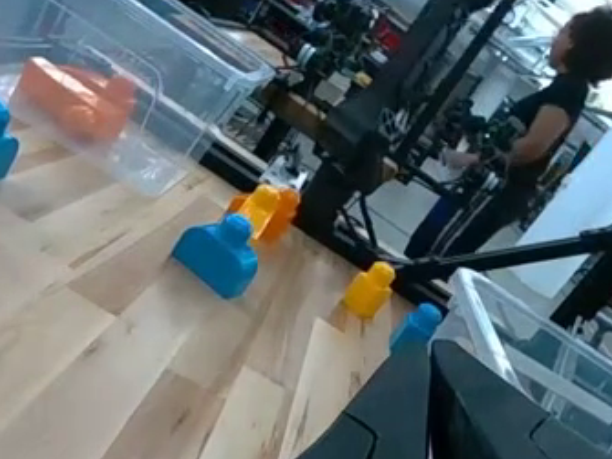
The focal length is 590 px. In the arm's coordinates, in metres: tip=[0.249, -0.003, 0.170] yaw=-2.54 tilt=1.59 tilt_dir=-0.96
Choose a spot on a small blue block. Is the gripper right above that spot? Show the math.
Small blue block: pixel (214, 251)
Where the gripper would land: below the image
Offset right in the image ~ -0.070 m
Offset up in the image ~ 0.370 m
Image right, in the arm's axes = (cos(yaw), sin(yaw)) = (cos(-2.54), sin(-2.54)) = (-0.824, -0.566)
Image up, in the arm's axes = (-sin(yaw), cos(yaw)) = (0.566, -0.824)
Move = offset right * image right + offset up * image up = -0.070 * (-0.824, -0.566) + 0.370 * (0.566, -0.824) = (0.267, -0.265) m
Target = tip + move = (0.249, -0.003) + (0.267, -0.265) = (0.516, -0.268) m
Distance to move = sqrt(0.267**2 + (-0.265)**2) = 0.376 m
Lined up (within 0.02 m)? 0.376 >= 0.02, so no
